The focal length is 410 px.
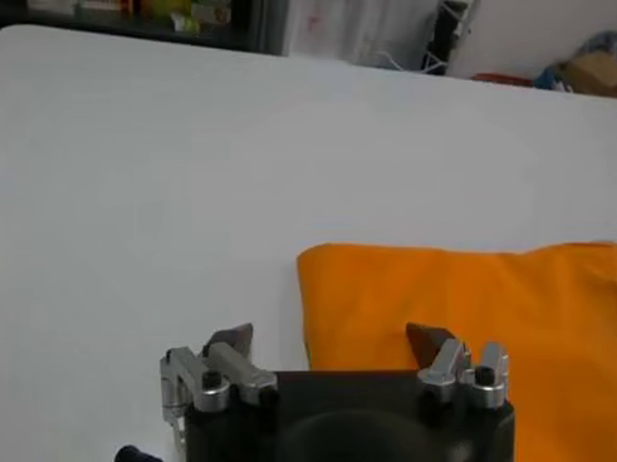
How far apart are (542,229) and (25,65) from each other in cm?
52.8

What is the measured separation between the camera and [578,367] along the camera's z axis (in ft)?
0.85

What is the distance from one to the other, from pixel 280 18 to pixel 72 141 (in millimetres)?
1260

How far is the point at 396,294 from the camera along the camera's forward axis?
0.28 m

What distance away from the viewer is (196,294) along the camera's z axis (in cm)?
25.6

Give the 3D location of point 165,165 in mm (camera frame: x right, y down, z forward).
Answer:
(-118, -54, 342)

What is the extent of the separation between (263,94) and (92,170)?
0.21 metres

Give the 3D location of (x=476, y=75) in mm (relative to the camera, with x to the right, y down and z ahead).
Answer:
(875, -805, 2125)

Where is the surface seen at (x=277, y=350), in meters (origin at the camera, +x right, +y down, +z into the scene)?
(-0.018, 0.069, 0.238)

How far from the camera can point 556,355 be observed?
26.3 cm

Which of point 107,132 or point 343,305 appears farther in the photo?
point 107,132

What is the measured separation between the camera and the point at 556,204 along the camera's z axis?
0.42m

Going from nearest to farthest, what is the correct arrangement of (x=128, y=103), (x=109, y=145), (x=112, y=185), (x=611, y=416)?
(x=611, y=416) → (x=112, y=185) → (x=109, y=145) → (x=128, y=103)

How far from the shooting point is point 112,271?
10.09 inches

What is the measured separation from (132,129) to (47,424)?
0.26 meters

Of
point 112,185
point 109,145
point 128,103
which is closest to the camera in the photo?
point 112,185

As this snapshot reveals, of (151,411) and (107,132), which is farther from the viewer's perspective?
(107,132)

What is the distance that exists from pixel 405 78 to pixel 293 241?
0.40 meters

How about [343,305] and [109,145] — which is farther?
[109,145]

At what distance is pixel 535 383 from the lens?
0.818 feet

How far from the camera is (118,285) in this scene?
25.0cm

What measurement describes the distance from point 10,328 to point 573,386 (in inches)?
12.84

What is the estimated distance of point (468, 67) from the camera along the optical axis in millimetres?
2078
